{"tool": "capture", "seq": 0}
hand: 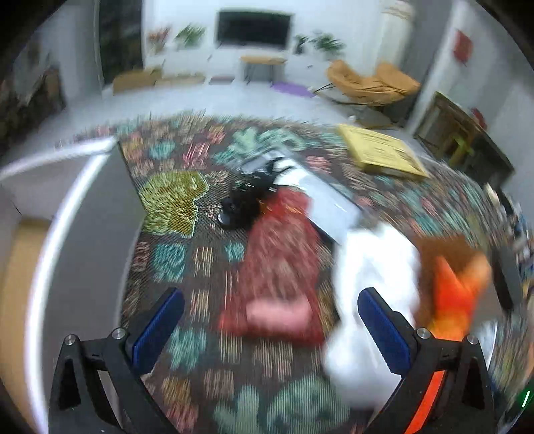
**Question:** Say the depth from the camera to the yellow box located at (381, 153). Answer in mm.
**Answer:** 315

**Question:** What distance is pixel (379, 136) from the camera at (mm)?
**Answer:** 354

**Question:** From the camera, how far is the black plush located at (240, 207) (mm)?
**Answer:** 196

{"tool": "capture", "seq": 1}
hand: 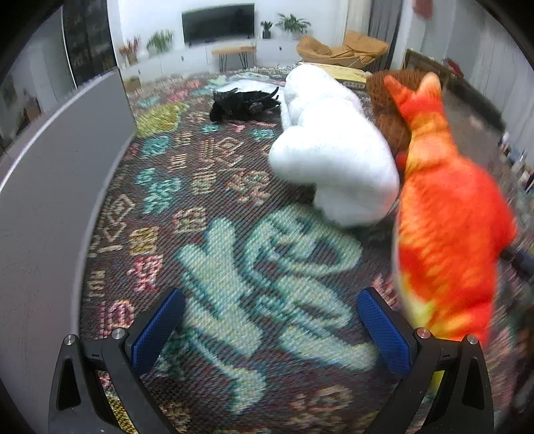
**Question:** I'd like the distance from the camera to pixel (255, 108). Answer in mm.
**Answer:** 204

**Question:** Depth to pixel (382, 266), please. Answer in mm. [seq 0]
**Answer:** 133

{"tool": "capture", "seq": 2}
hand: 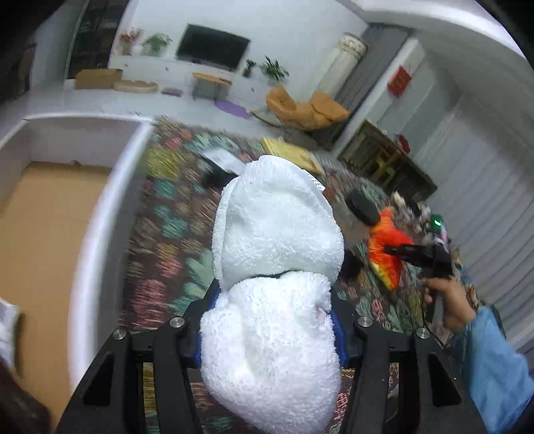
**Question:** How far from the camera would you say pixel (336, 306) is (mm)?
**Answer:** 90

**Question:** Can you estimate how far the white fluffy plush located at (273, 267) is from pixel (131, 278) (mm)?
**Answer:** 214

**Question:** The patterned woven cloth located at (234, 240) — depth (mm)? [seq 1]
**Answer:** 132

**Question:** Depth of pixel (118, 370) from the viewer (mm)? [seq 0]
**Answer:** 41

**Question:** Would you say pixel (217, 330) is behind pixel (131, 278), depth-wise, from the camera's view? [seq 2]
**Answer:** No.

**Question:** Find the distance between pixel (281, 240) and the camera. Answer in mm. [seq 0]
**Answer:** 157

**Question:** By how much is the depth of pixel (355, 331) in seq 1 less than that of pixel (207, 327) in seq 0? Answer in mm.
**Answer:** 50

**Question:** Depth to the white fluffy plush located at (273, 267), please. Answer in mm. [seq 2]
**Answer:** 84

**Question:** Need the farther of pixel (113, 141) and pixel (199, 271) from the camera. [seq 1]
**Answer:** pixel (113, 141)

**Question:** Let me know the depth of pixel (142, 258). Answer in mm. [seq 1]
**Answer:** 122

